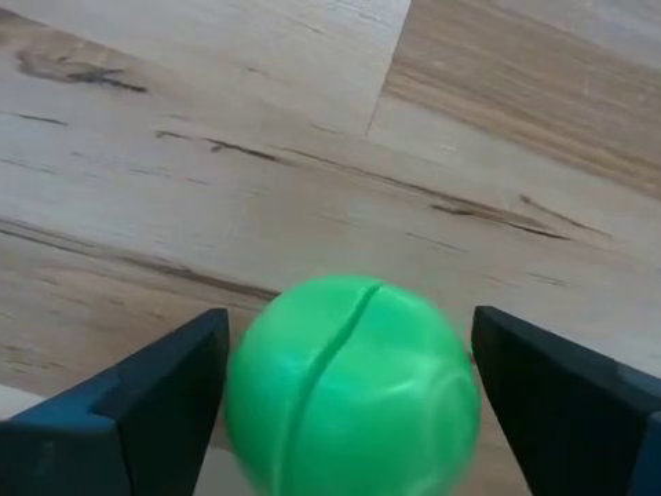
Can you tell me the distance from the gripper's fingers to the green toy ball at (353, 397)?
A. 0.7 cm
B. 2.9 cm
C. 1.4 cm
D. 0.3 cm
B. 2.9 cm

